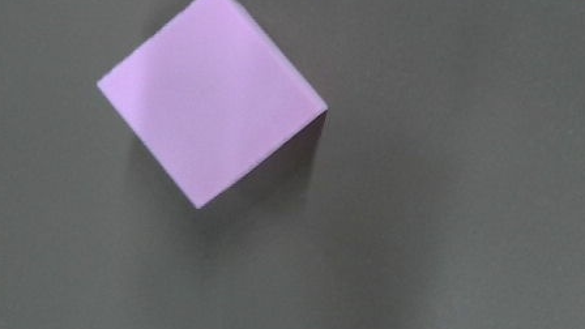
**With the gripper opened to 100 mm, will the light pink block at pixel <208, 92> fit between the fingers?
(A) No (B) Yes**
B

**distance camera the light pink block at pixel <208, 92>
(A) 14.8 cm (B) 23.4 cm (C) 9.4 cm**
B

